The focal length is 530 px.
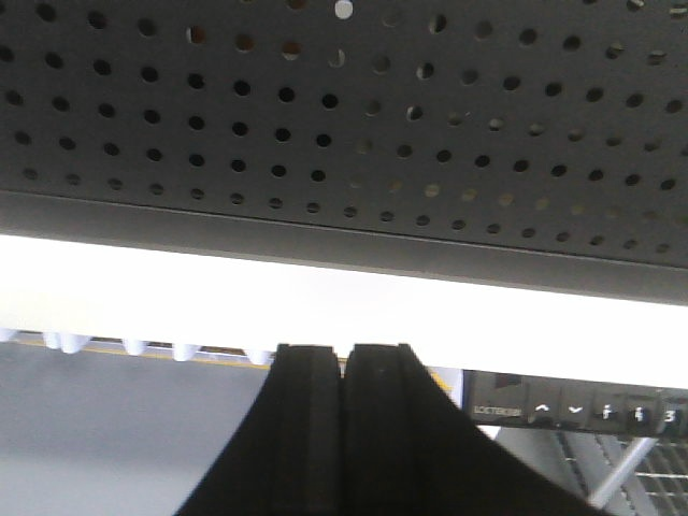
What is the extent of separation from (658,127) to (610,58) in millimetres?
40

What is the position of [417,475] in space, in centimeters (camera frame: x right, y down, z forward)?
(1.0, 3.2, 7.2)

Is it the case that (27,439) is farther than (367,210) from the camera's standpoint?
Yes

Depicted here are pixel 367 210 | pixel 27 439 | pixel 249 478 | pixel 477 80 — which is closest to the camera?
pixel 249 478

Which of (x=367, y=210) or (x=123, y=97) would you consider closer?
(x=123, y=97)

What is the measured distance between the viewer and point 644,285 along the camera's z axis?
0.265 metres

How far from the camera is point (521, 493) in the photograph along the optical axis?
0.064 meters

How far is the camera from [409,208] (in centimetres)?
23.7

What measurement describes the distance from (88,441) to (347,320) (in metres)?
1.005

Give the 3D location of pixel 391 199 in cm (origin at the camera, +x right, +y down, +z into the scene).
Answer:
(2.1, -1.8, 23.4)

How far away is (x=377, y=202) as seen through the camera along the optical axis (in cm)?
23.5

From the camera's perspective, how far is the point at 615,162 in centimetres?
22.7

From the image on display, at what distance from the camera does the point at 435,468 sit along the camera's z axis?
7.0cm

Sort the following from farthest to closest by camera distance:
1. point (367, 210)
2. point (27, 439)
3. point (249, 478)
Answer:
point (27, 439) → point (367, 210) → point (249, 478)

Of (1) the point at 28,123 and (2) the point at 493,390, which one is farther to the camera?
(2) the point at 493,390

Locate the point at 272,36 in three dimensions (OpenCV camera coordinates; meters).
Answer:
(-0.026, -0.074, 0.193)

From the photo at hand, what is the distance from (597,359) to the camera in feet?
0.816

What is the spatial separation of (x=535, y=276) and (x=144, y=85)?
193 millimetres

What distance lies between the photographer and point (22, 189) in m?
0.227

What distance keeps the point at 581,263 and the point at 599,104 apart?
0.265 feet

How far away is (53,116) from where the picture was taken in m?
0.208

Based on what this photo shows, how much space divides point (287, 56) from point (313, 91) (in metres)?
0.016

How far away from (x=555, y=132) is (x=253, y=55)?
0.405 feet
